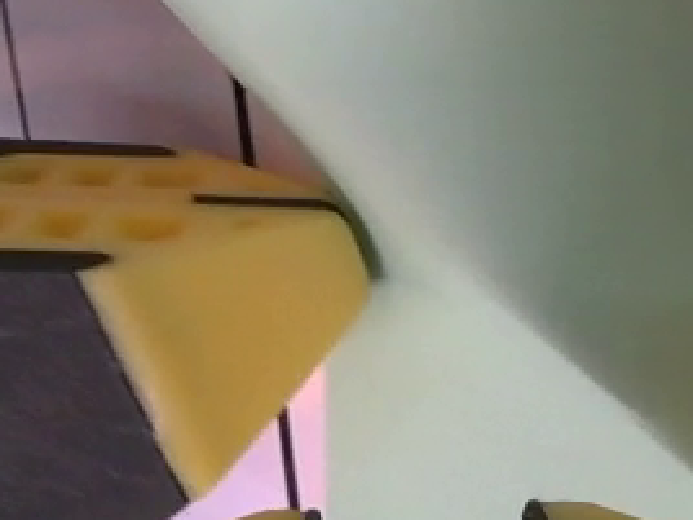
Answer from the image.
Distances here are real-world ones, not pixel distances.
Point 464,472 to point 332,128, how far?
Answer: 53 mm.
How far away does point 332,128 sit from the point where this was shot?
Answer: 144 mm.
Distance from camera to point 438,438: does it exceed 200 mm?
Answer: No.
